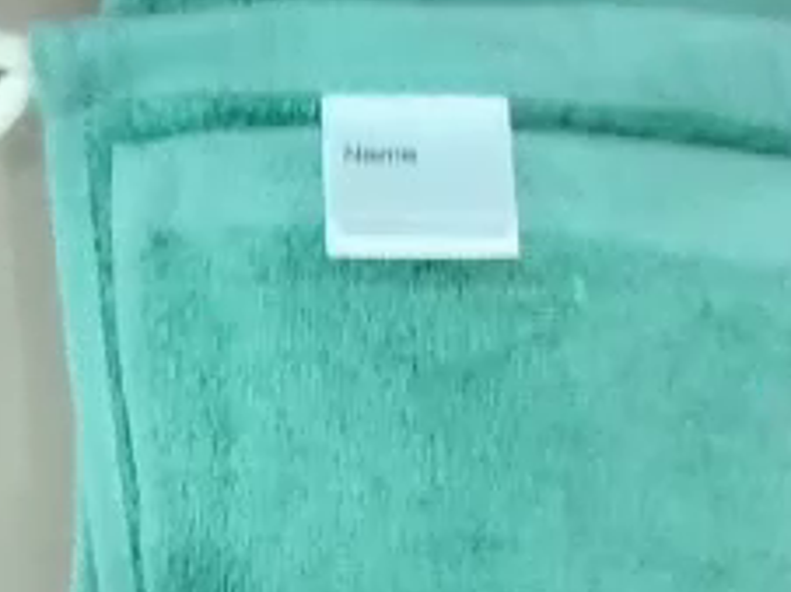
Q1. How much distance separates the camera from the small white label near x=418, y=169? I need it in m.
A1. Approximately 0.214 meters.

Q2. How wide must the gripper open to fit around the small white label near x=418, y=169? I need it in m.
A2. Around 0.032 meters, I'd say.

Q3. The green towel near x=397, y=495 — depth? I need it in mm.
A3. Estimated at 235 millimeters.

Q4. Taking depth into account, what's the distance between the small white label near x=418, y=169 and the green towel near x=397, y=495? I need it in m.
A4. That's roughly 0.062 meters.

